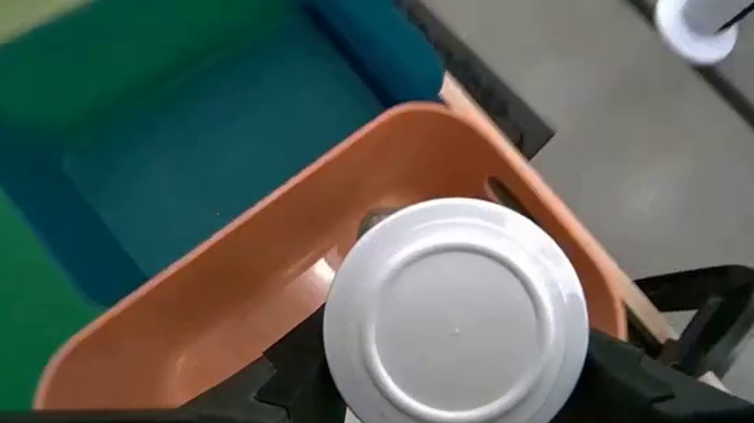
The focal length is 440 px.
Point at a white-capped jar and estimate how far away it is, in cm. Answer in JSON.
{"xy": [454, 320], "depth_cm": 7.5}
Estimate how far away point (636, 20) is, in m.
1.404
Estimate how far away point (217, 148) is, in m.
0.247
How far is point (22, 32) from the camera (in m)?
0.178
